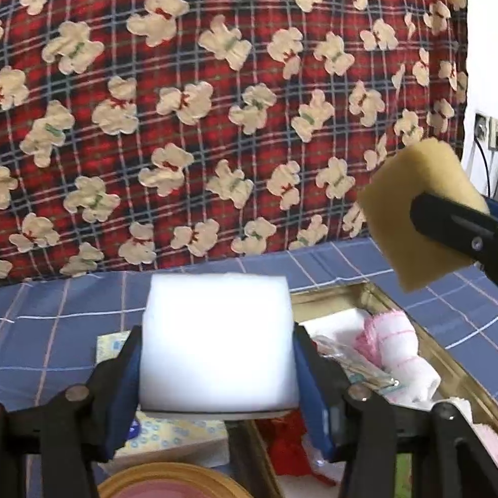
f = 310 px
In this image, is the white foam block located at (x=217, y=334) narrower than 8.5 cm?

Yep

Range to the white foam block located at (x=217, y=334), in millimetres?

106 mm

